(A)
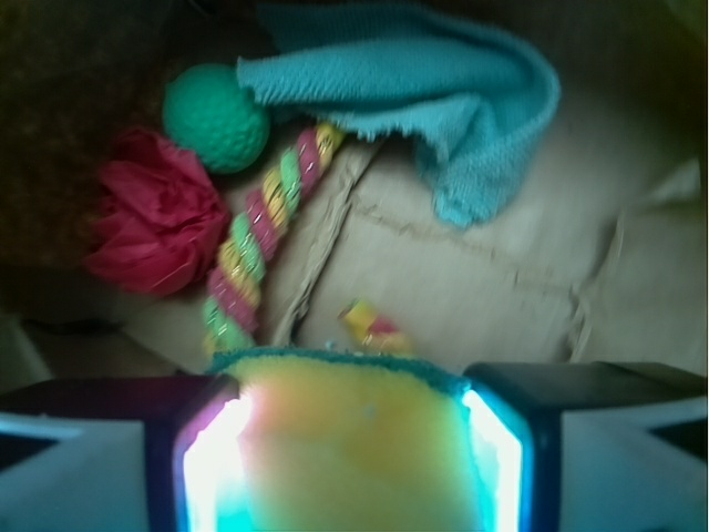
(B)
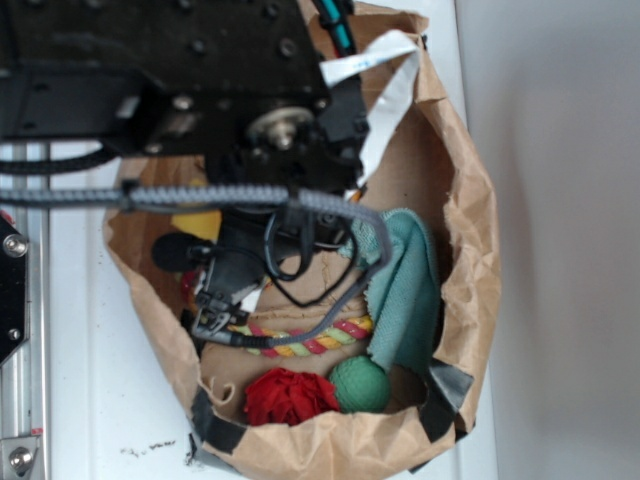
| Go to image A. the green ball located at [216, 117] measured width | 3.9 centimeters |
